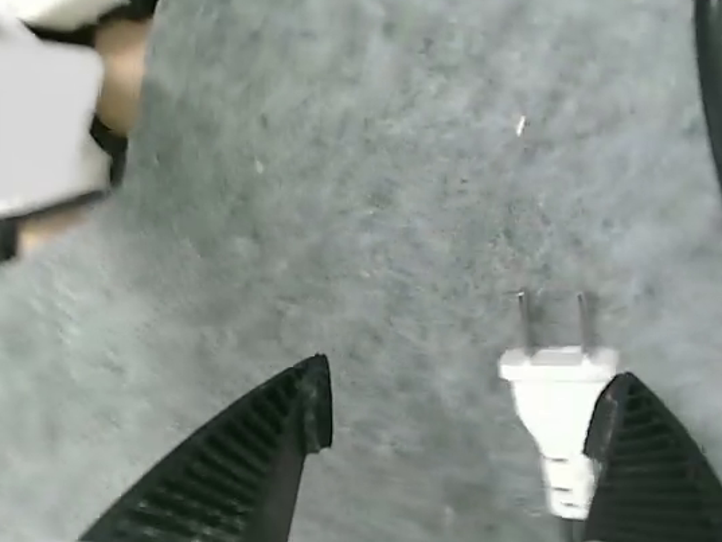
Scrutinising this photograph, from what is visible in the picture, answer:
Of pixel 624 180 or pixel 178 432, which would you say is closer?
pixel 624 180

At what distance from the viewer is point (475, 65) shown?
14.2 centimetres

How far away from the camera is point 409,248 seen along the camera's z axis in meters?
0.162

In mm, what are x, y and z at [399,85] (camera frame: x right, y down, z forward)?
(10, -46, 150)

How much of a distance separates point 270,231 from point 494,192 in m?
0.064

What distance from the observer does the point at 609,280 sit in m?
0.147

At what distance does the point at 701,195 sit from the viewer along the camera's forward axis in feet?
0.442

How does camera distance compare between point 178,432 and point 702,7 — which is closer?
point 702,7

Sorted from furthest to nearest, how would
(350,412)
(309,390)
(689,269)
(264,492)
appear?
(350,412) > (689,269) > (309,390) > (264,492)

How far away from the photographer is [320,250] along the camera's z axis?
171 mm

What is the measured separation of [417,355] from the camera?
0.559 ft

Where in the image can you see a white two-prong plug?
(553, 401)

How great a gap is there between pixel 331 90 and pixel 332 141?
13mm

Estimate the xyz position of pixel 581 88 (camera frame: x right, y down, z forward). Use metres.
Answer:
(0.049, -0.041, 0.136)

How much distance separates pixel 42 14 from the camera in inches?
6.22

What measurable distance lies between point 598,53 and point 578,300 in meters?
0.058

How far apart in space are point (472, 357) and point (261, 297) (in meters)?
0.064

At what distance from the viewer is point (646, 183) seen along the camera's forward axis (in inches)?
5.42
